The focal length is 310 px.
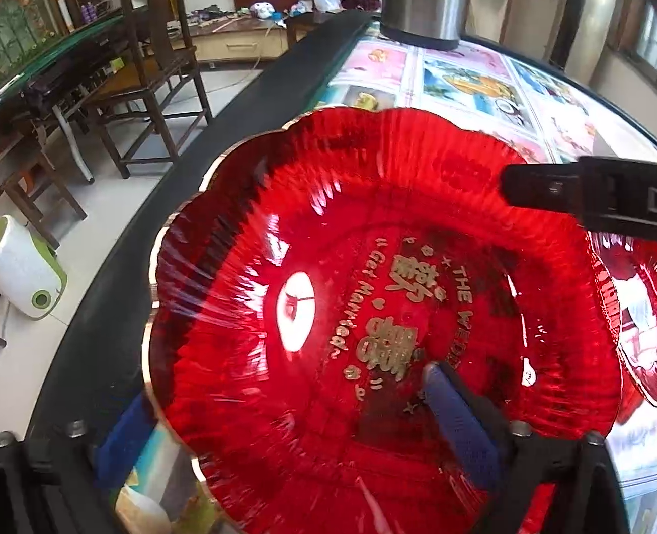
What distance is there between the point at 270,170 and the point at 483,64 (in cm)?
39.2

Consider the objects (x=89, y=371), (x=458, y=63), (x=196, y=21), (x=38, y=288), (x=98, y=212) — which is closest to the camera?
(x=89, y=371)

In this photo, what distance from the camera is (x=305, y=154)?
15.3 cm

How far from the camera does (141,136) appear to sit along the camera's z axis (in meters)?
1.347

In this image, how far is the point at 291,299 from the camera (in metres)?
0.142

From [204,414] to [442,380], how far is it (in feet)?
0.272

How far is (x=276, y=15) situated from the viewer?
163.1cm

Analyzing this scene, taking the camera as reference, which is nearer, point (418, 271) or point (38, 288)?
point (418, 271)

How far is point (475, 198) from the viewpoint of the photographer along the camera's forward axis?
0.168 m

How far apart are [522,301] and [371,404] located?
0.335 ft

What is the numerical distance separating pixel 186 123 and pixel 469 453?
175.8 centimetres

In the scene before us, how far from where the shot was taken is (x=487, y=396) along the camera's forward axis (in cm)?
12.3

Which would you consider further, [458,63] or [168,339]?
[458,63]

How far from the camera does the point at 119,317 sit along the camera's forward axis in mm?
133

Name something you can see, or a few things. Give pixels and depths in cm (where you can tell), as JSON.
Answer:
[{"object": "large red scalloped plate", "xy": [353, 245], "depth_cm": 15.8}, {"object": "white bin", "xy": [21, 270]}]

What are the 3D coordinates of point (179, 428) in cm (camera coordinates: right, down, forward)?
(-4.4, 4.9, 7.6)

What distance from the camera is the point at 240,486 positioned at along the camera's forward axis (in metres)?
0.079

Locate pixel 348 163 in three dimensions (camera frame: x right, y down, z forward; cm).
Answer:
(1.2, -5.8, 16.7)
